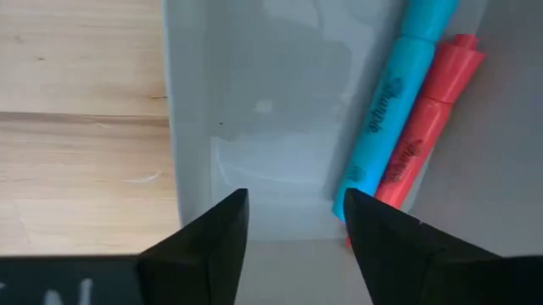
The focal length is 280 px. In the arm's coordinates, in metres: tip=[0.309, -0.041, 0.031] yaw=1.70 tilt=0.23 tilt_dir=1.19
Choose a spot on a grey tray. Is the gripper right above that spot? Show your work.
Grey tray: pixel (254, 127)
Where the gripper would land: (279, 160)
Gap right in the image ≈ -0.013 m
Gap up in the image ≈ 0.020 m
Image right, in the arm's axes = (cos(yaw), sin(yaw)) = (cos(1.70), sin(1.70)) = (-0.129, 0.992)
Image up, in the arm's axes = (-sin(yaw), cos(yaw)) = (-0.992, -0.129)
Move = gap right · image right + gap up · image up = -0.013 · (-0.129, 0.992) + 0.020 · (-0.992, -0.129) = (-0.018, -0.015) m
Goal = tip + move = (0.309, -0.041) + (-0.018, -0.015) = (0.291, -0.056) m
Length of the move = √((-0.018)² + (-0.015)²) = 0.023 m
Lined up (within 0.02 m)? 0.023 ≥ 0.02, so no
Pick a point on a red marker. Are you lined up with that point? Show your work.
Red marker: pixel (424, 127)
Where the gripper would land: (279, 160)
Gap right in the image ≈ 0.065 m
Gap up in the image ≈ 0.021 m
Image right, in the arm's axes = (cos(yaw), sin(yaw)) = (cos(1.70), sin(1.70)) = (-0.129, 0.992)
Image up, in the arm's axes = (-sin(yaw), cos(yaw)) = (-0.992, -0.129)
Move = gap right · image right + gap up · image up = 0.065 · (-0.129, 0.992) + 0.021 · (-0.992, -0.129) = (-0.029, 0.062) m
Goal = tip + move = (0.309, -0.041) + (-0.029, 0.062) = (0.280, 0.021) m
Length of the move = √((-0.029)² + 0.062²) = 0.068 m
Lined up (within 0.02 m)? 0.068 ≥ 0.02, so no
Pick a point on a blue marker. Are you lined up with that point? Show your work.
Blue marker: pixel (390, 110)
Where the gripper would land: (279, 160)
Gap right in the image ≈ 0.048 m
Gap up in the image ≈ 0.029 m
Image right, in the arm's axes = (cos(yaw), sin(yaw)) = (cos(1.70), sin(1.70)) = (-0.129, 0.992)
Image up, in the arm's axes = (-sin(yaw), cos(yaw)) = (-0.992, -0.129)
Move = gap right · image right + gap up · image up = 0.048 · (-0.129, 0.992) + 0.029 · (-0.992, -0.129) = (-0.035, 0.044) m
Goal = tip + move = (0.309, -0.041) + (-0.035, 0.044) = (0.274, 0.003) m
Length of the move = √((-0.035)² + 0.044²) = 0.056 m
Lined up (within 0.02 m)? 0.056 ≥ 0.02, so no
